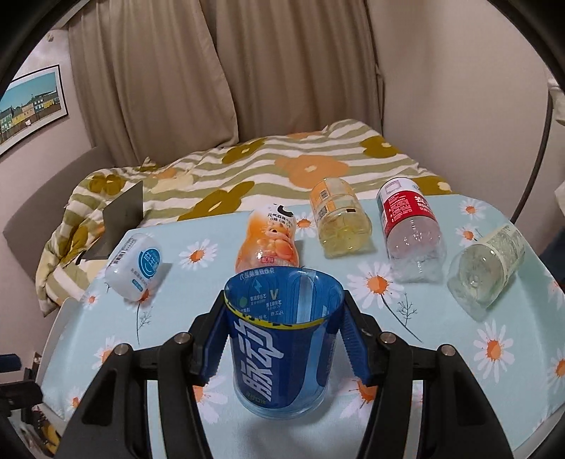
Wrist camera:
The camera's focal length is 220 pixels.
1. If I'm looking through this camera, how far away is the surface at [239, 190]?
0.752 metres.
2. The surface at [273, 329] or the surface at [141, 334]: which one is farther away from the camera?
The surface at [141, 334].
3. Straight-line distance, the surface at [163, 385] to the surface at [141, 334]?
0.207 metres.
